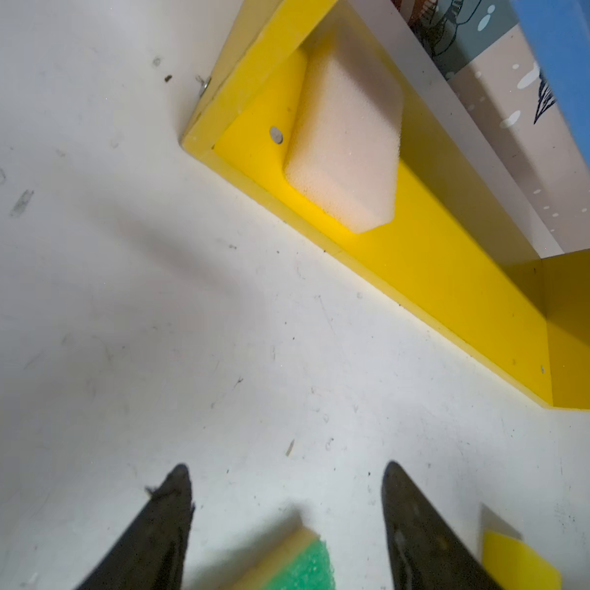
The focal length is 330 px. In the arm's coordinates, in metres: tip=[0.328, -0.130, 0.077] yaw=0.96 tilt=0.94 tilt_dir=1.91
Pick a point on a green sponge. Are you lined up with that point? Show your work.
Green sponge: at (295, 566)
Where the gripper would land if lowered straight down: (184, 445)
Offset right in the image ≈ 0.047 m
Offset up in the image ≈ -0.050 m
Image right, in the arm's axes = (cos(yaw), sin(yaw)) = (cos(0.96), sin(0.96)) = (0.574, 0.819)
Image up, in the arm's axes = (-sin(yaw), cos(yaw)) = (-0.819, 0.574)
Move = offset right * image right + offset up * image up = 0.047 * (0.574, 0.819) + (-0.050) * (-0.819, 0.574) = (0.068, 0.010) m
Target = tip + move = (0.328, -0.130) + (0.068, 0.010) = (0.396, -0.120) m
Distance to move = sqrt(0.068^2 + 0.010^2) = 0.069 m
Lined up (within 0.02 m)? 0.069 >= 0.02, so no
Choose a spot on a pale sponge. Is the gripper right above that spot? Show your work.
Pale sponge: at (341, 166)
Where the gripper would land if lowered straight down: (184, 445)
Offset right in the image ≈ 0.069 m
Offset up in the image ≈ 0.137 m
Image right, in the arm's axes = (cos(yaw), sin(yaw)) = (cos(0.96), sin(0.96)) = (0.574, 0.819)
Image up, in the arm's axes = (-sin(yaw), cos(yaw)) = (-0.819, 0.574)
Move = offset right * image right + offset up * image up = 0.069 * (0.574, 0.819) + 0.137 * (-0.819, 0.574) = (-0.073, 0.135) m
Target = tip + move = (0.328, -0.130) + (-0.073, 0.135) = (0.255, 0.005) m
Distance to move = sqrt((-0.073)^2 + 0.135^2) = 0.153 m
Lined up (within 0.02 m)? 0.153 >= 0.02, so no
